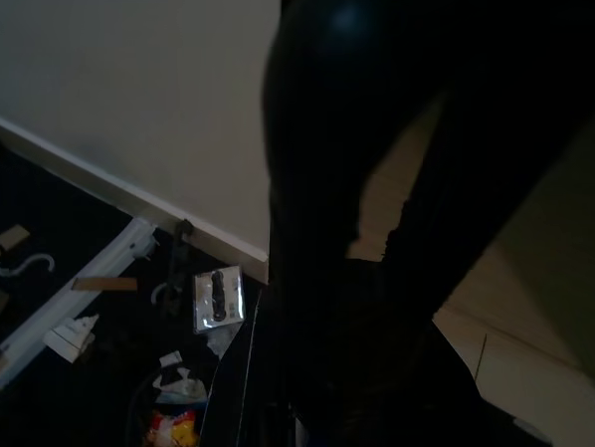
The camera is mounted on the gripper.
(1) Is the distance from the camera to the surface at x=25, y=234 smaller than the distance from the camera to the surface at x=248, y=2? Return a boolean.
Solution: false
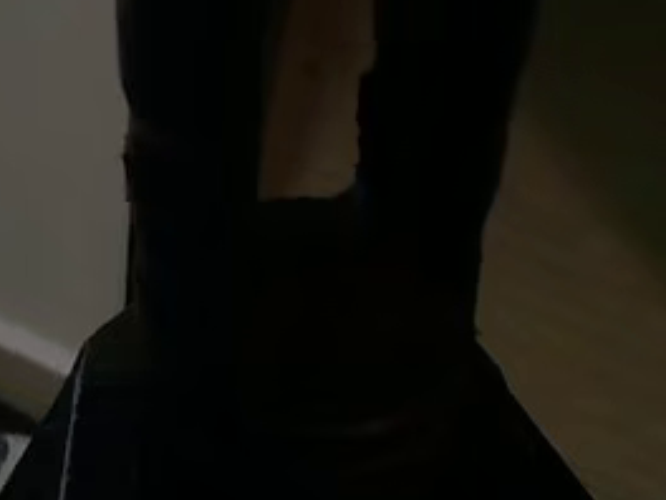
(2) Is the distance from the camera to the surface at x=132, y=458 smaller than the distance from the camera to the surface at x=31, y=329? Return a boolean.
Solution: true
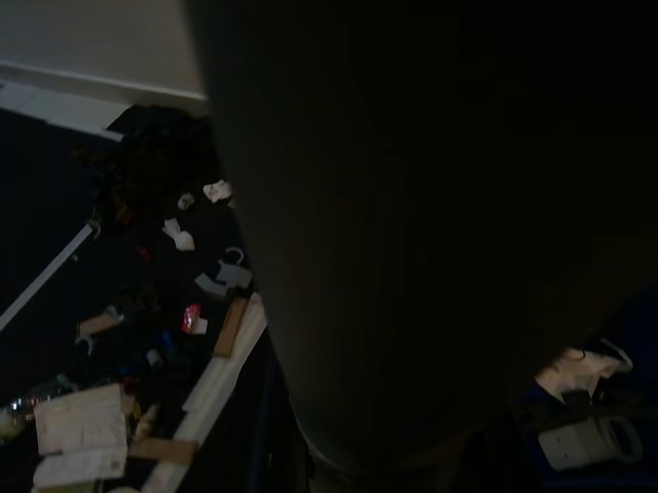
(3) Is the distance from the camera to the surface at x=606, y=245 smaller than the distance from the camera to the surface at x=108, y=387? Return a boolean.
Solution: true
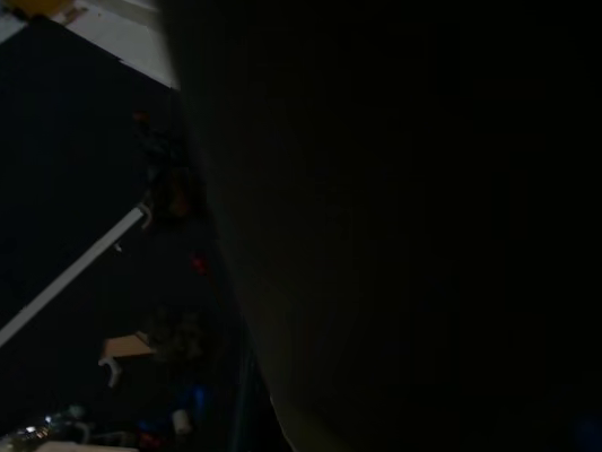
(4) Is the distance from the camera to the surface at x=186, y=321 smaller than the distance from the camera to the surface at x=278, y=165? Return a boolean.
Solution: false
